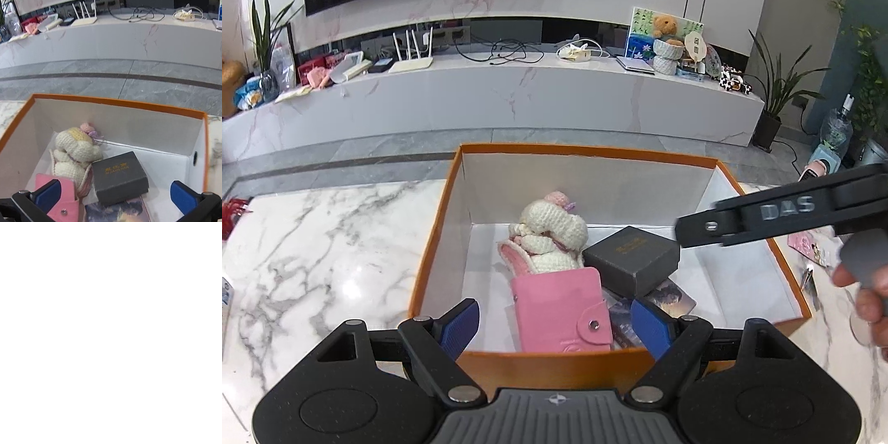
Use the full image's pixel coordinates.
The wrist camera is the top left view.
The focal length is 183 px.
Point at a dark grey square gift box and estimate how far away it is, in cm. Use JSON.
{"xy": [119, 176], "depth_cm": 25.2}
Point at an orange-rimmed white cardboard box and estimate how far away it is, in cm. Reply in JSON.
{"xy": [119, 102], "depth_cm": 26.0}
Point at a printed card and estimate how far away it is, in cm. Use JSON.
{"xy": [119, 212], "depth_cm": 25.0}
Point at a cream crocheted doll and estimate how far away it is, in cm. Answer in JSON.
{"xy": [77, 149], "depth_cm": 27.7}
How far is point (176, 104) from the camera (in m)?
0.98
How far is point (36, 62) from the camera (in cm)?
155.4
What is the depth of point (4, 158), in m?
0.26
